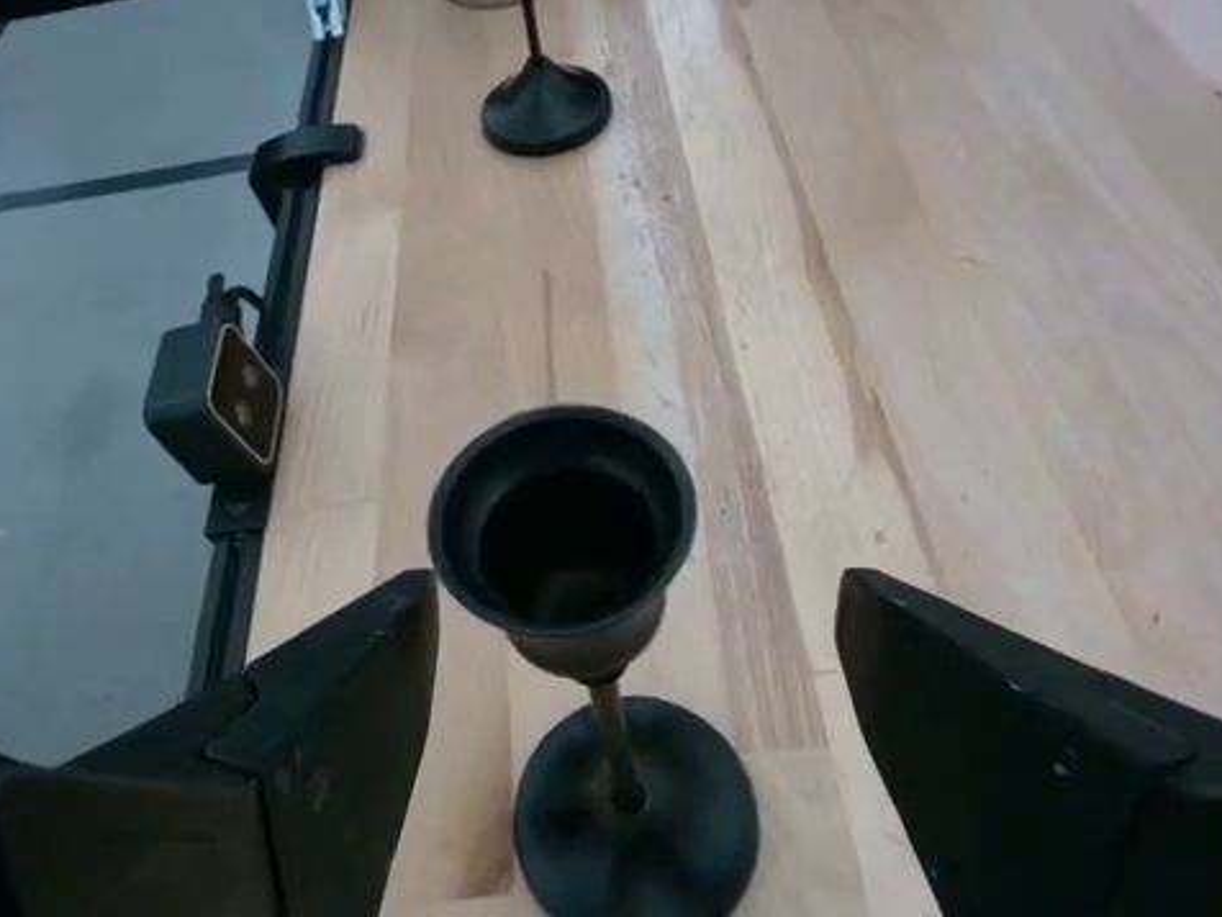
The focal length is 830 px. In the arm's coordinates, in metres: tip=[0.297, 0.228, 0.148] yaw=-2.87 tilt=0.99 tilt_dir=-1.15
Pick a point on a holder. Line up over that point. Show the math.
Holder: at (571, 633)
Where the gripper would land: (635, 607)
Offset right in the image ≈ -0.006 m
Offset up in the image ≈ -0.009 m
Image right, in the arm's axes = (cos(yaw), sin(yaw)) = (cos(-2.87), sin(-2.87)) = (-0.963, -0.268)
Image up, in the arm's axes = (-sin(yaw), cos(yaw)) = (0.268, -0.963)
Move = offset right * image right + offset up * image up = -0.006 * (-0.963, -0.268) + (-0.009) * (0.268, -0.963) = (0.003, 0.010) m
Goal = tip + move = (0.297, 0.228) + (0.003, 0.010) = (0.300, 0.238) m
Length of the move = sqrt(0.003^2 + 0.010^2) = 0.010 m
Lined up to begin with (within 0.02 m)? 0.010 < 0.02, so yes
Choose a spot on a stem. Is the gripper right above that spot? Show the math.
Stem: at (548, 101)
Where the gripper would land: (635, 607)
Offset right in the image ≈ -0.044 m
Offset up in the image ≈ 0.344 m
Image right, in the arm's axes = (cos(yaw), sin(yaw)) = (cos(-2.87), sin(-2.87)) = (-0.963, -0.268)
Image up, in the arm's axes = (-sin(yaw), cos(yaw)) = (0.268, -0.963)
Move = offset right * image right + offset up * image up = -0.044 * (-0.963, -0.268) + 0.344 * (0.268, -0.963) = (0.135, -0.319) m
Goal = tip + move = (0.297, 0.228) + (0.135, -0.319) = (0.432, -0.091) m
Length of the move = sqrt(0.135^2 + (-0.319)^2) = 0.346 m
Lined up (within 0.02 m)? 0.346 >= 0.02, so no
